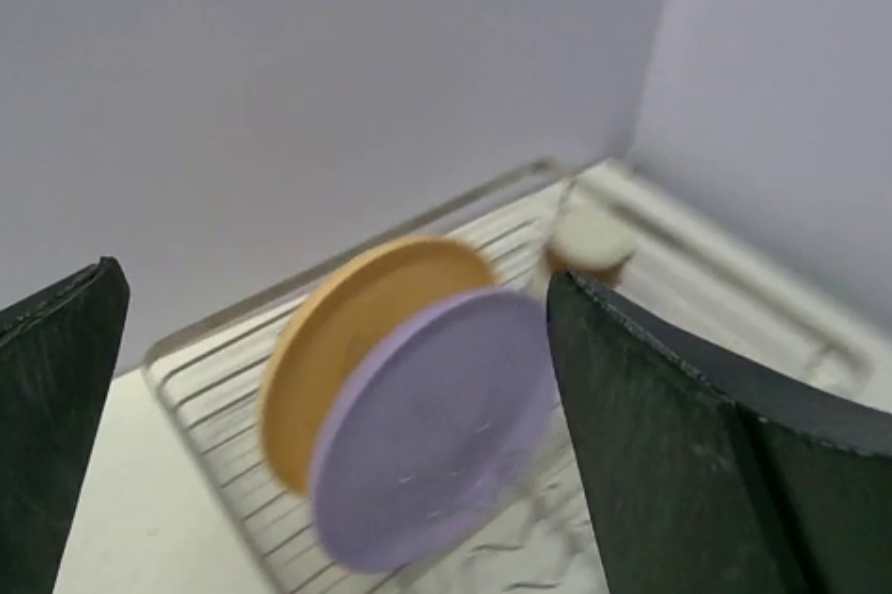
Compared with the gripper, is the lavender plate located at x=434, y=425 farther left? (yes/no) no
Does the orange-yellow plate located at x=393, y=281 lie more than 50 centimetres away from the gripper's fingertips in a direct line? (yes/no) no
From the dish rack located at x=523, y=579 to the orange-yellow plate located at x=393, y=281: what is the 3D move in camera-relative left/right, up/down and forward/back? 8.6 centimetres left, 19.8 centimetres up and 1.1 centimetres back
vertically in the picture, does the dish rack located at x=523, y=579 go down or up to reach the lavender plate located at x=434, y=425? up
